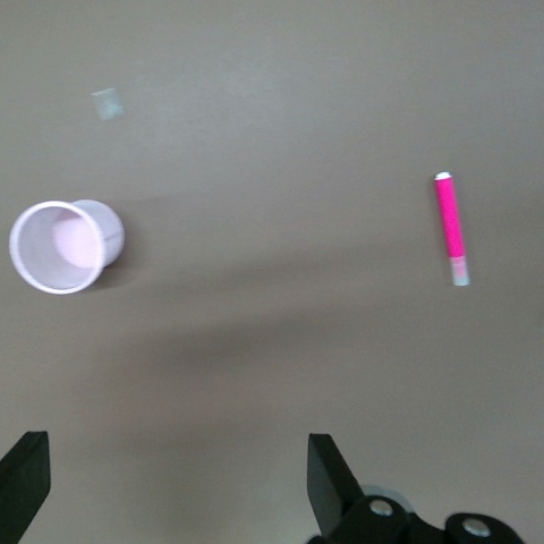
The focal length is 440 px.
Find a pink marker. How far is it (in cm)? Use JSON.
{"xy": [444, 181], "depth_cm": 46.5}
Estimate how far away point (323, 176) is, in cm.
47.4
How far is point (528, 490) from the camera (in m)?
0.562
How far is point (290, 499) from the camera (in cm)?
58.4
